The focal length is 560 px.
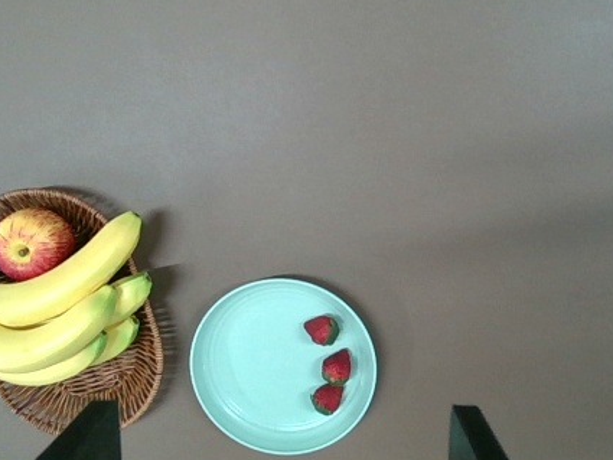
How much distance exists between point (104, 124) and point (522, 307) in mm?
479

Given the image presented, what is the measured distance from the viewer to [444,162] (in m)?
0.562

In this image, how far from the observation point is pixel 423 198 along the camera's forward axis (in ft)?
1.872

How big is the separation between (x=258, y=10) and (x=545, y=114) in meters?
0.303

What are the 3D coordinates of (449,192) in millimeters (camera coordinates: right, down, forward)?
(146, -38, 567)

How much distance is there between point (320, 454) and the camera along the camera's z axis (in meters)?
0.634

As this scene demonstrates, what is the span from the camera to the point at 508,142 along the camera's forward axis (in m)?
0.553

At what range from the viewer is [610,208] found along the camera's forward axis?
1.819 feet

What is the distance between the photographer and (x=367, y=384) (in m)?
0.593

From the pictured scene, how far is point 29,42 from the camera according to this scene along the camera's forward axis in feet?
1.902

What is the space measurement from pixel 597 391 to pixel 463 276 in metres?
0.194

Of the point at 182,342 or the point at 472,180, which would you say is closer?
the point at 472,180

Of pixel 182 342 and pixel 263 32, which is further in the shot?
pixel 182 342

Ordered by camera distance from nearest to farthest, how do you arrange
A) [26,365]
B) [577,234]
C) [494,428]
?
1. [26,365]
2. [577,234]
3. [494,428]

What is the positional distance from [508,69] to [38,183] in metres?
0.503

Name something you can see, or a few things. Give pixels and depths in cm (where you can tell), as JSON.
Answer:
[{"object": "plate", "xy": [247, 365], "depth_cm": 61.7}, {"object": "brown wicker basket", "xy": [74, 400]}, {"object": "strawberries", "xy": [320, 329], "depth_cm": 58.7}, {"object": "red-yellow apple", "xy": [33, 242], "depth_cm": 54.3}]

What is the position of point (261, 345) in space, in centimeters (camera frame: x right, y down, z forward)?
(-4.8, 12.6, 61.2)

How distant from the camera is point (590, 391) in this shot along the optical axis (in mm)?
589
